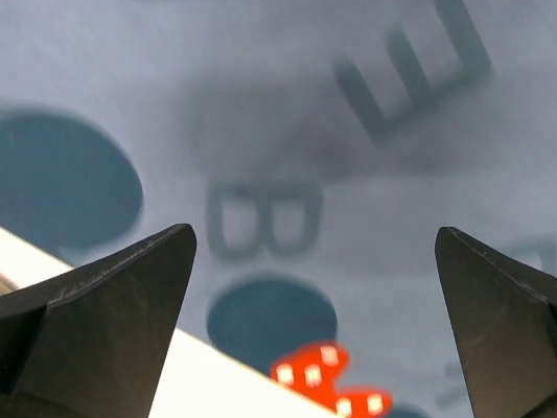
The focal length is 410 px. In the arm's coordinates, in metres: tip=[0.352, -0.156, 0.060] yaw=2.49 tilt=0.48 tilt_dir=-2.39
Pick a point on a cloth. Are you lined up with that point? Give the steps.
Cloth: pixel (419, 139)
Going straight down, the gripper lands at: (311, 192)
Error right in the picture ≈ 0.047 m
Error up in the picture ≈ 0.024 m
Picture right, in the arm's axes = (cos(yaw), sin(yaw)) = (cos(2.49), sin(2.49)) = (-0.795, 0.606)
Picture up, in the arm's axes = (-sin(yaw), cos(yaw)) = (-0.606, -0.795)
Move = error right * picture right + error up * picture up = 0.047 * (-0.795, 0.606) + 0.024 * (-0.606, -0.795) = (-0.052, 0.009) m
Target = tip + move = (0.352, -0.156) + (-0.052, 0.009) = (0.300, -0.147) m
Distance to move = sqrt((-0.052)^2 + 0.009^2) = 0.053 m
Lined up (within 0.02 m)? 0.053 >= 0.02, so no
